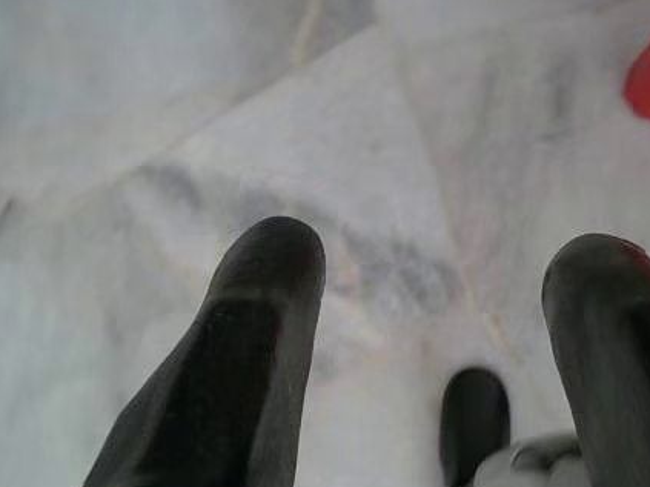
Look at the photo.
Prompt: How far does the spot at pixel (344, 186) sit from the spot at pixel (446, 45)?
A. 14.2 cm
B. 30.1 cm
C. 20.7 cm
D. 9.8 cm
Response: C

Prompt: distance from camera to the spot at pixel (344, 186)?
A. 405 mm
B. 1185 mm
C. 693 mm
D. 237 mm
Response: C

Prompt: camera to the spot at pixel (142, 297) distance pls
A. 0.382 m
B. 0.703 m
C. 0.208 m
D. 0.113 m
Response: B

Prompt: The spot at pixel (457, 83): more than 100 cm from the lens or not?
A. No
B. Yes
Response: A

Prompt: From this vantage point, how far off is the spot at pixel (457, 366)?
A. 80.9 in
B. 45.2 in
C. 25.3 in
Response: C

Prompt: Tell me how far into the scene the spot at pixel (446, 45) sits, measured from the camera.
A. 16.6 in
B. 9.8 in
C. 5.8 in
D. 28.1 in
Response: D

